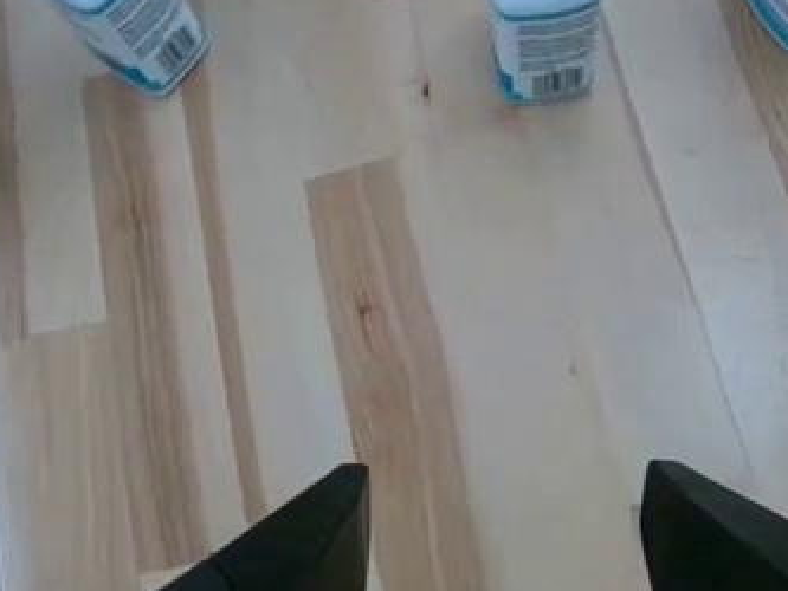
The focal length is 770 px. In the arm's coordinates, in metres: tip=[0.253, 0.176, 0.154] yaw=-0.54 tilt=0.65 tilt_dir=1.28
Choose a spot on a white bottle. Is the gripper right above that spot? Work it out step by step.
White bottle: at (552, 53)
Where the gripper would land: (555, 545)
Error right in the image ≈ 0.006 m
Error up in the image ≈ 0.167 m
Image right, in the arm's axes = (cos(yaw), sin(yaw)) = (cos(-0.54), sin(-0.54)) = (0.858, -0.514)
Image up, in the arm's axes = (-sin(yaw), cos(yaw)) = (0.514, 0.858)
Move = error right · image right + error up · image up = 0.006 · (0.858, -0.514) + 0.167 · (0.514, 0.858) = (0.091, 0.140) m
Target = tip + move = (0.253, 0.176) + (0.091, 0.140) = (0.344, 0.316) m
Length of the move = √(0.091² + 0.140²) = 0.167 m
Lined up (within 0.02 m)? 0.167 ≥ 0.02, so no
